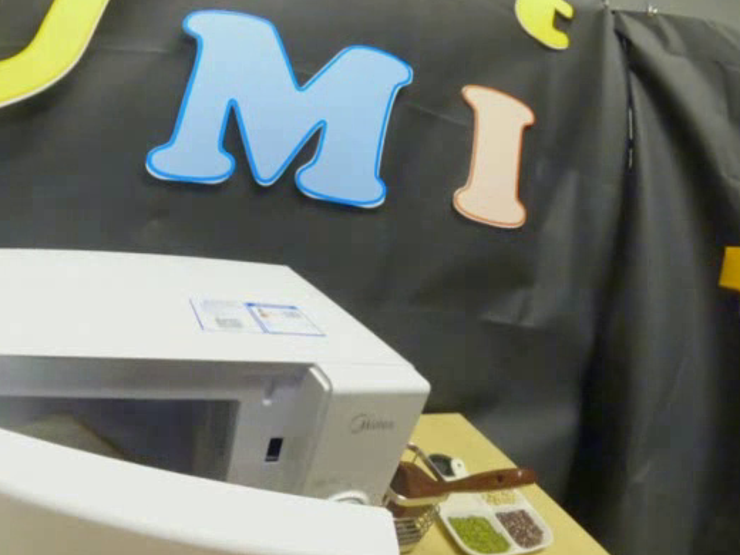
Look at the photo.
> What's the range from the camera to the spot at pixel (448, 363)?
A. 85 cm B. 56 cm
A
> What's the range from the camera to the spot at pixel (579, 480)?
A. 56 cm B. 90 cm
B
> What's the range from the camera to the spot at pixel (185, 302)?
A. 56 cm B. 34 cm
B
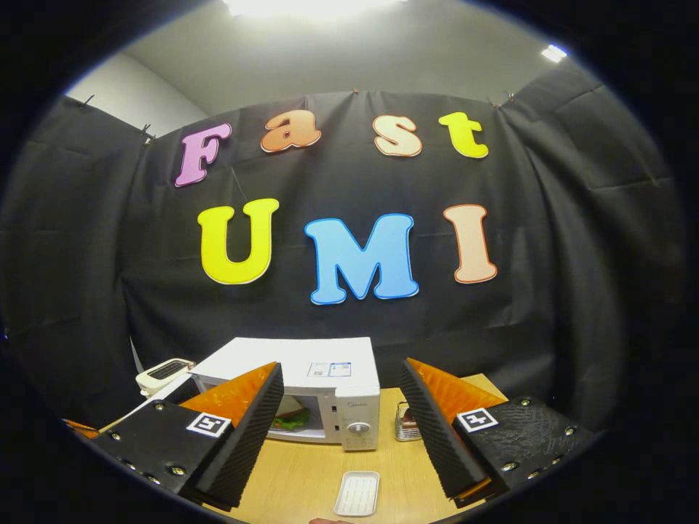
> What's the range from the camera to the spot at pixel (218, 271)?
A. 8 cm B. 17 cm C. 35 cm D. 72 cm
D
> What's the range from the camera to the sandwich @ (290, 417)?
A. 31 cm B. 44 cm
B
> What's the range from the camera to the microwave @ (337, 378)?
A. 89 cm B. 41 cm
B
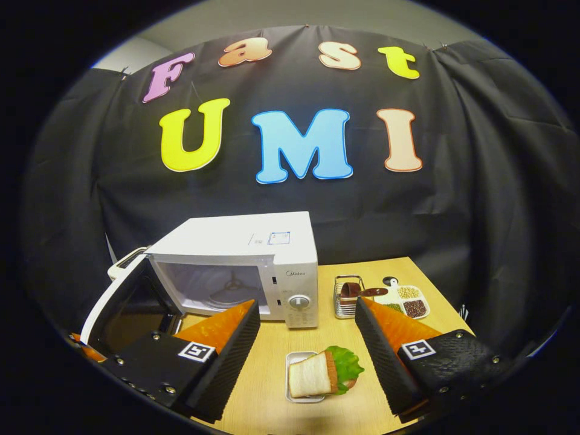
> What's the range from the camera to the spot at pixel (273, 184)?
A. 21 cm B. 11 cm C. 38 cm D. 69 cm
D
> What's the range from the camera to the spot at pixel (428, 176)?
A. 16 cm B. 130 cm C. 64 cm D. 32 cm
C
> What's the range from the camera to the spot at pixel (337, 124)?
A. 63 cm B. 102 cm C. 165 cm
A
